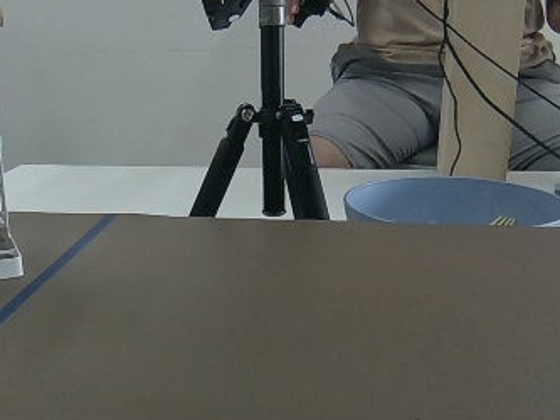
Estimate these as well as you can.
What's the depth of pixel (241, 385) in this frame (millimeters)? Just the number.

378

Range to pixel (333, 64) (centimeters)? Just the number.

169

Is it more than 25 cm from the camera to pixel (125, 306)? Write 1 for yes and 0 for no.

1

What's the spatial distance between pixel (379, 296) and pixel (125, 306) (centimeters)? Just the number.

16

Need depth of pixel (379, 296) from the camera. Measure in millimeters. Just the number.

495

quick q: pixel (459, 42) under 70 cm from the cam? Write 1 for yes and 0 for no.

0

